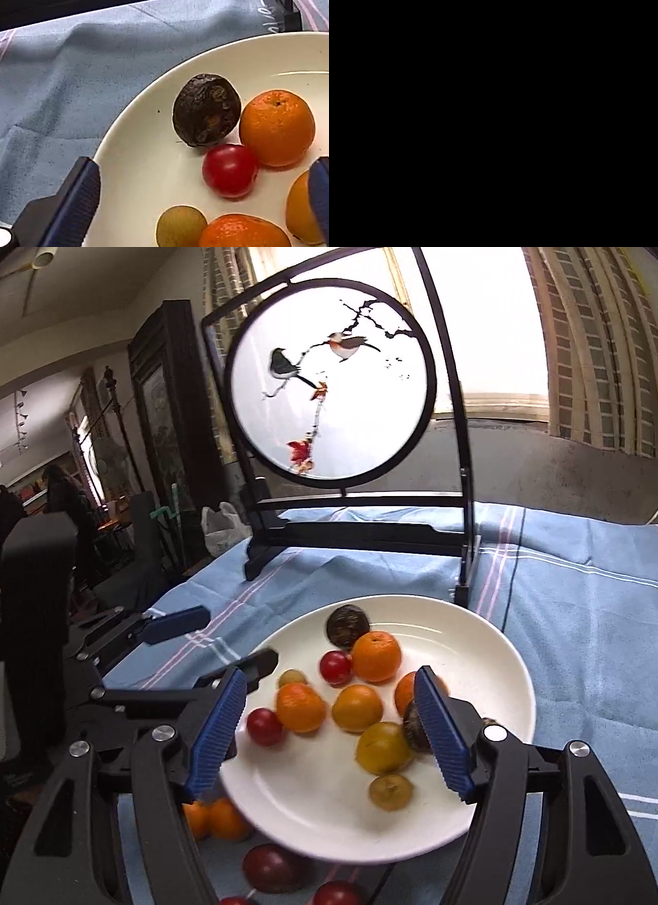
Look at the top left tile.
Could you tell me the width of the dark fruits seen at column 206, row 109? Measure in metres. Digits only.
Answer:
0.038
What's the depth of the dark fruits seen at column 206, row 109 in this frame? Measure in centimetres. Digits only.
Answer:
21.3
